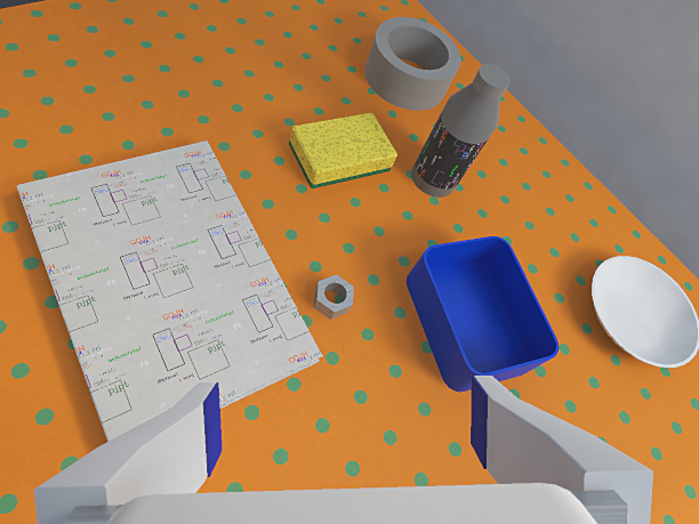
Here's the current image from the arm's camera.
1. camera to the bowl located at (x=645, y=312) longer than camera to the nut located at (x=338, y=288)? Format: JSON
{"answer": true}
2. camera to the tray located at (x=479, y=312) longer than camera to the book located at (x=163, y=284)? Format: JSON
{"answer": true}
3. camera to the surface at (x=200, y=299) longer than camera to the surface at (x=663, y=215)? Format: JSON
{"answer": false}
